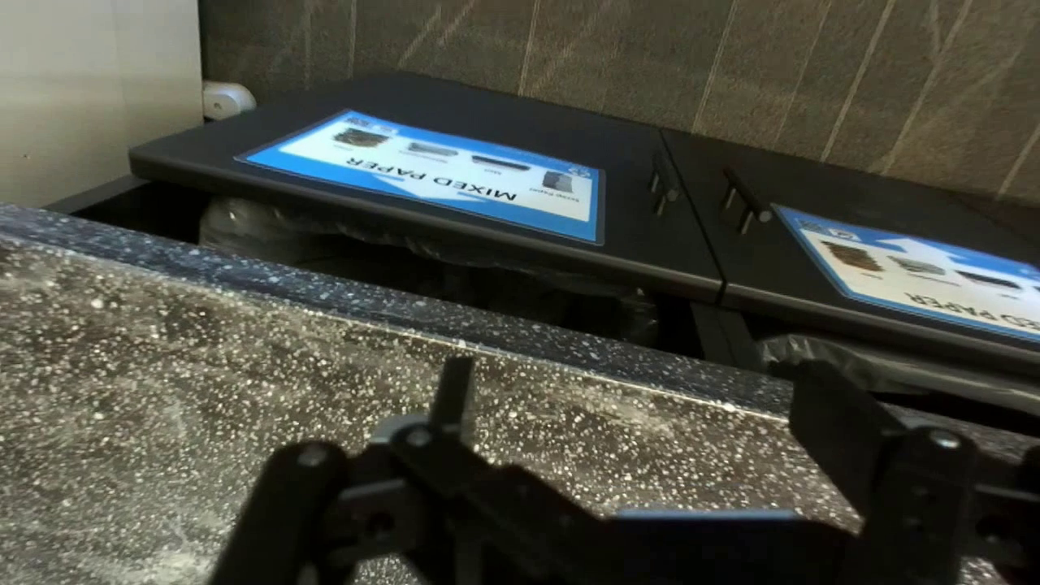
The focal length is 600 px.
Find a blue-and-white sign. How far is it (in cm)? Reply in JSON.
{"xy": [496, 181], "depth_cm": 53.4}
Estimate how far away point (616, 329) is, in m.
0.463
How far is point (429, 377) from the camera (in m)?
0.286
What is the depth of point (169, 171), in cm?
44.7
